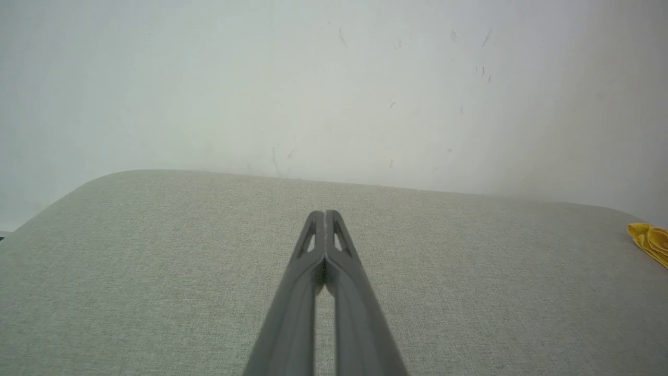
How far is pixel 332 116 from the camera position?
0.530 meters

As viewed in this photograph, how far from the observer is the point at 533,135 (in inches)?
22.00

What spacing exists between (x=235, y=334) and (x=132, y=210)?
0.240 metres

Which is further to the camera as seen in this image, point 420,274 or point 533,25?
point 533,25

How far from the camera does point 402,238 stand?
12.36 inches

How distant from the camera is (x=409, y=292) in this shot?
243 millimetres

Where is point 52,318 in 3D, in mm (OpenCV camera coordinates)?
(-227, 112, 194)

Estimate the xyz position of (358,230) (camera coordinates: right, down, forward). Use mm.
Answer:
(31, 62, 319)

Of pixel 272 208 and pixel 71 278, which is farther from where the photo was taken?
pixel 272 208

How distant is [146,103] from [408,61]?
1.704ft

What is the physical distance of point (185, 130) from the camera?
54.0cm

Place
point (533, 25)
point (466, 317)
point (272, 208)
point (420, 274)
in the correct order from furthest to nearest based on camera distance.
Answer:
point (533, 25)
point (272, 208)
point (420, 274)
point (466, 317)

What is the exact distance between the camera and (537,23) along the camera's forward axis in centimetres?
44.7

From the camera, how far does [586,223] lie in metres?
0.400

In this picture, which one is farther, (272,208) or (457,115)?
(457,115)

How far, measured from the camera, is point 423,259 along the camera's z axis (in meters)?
0.282

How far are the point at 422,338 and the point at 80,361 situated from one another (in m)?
0.254

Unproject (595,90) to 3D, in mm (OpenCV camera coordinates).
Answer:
(541, -187, 508)

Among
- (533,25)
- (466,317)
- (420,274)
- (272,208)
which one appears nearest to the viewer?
(466,317)

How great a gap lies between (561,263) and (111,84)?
2.573ft

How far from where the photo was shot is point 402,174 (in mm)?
600

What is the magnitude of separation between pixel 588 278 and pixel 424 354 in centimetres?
24.4

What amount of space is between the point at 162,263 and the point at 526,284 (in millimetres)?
372
